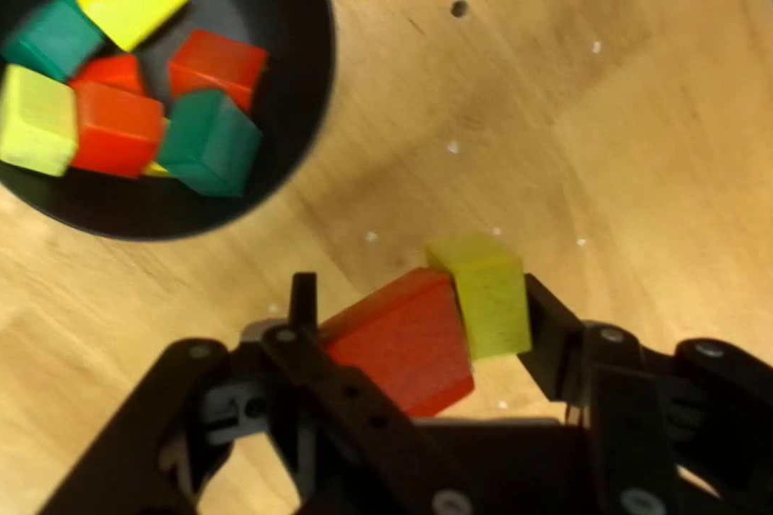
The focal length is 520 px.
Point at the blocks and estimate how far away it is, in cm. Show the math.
Pixel: (115, 133)
Edges: (104, 174), (120, 88)
Size in pixels = √((120 - 104)² + (174 - 88)²) = 87 px
Real size ≈ 4.4 cm
Distance = focal length × real size / size in pixels = 520 × 4.4 / 87 = 26.3 cm
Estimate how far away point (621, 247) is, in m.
0.348
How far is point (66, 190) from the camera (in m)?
0.257
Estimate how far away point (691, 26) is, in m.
0.308
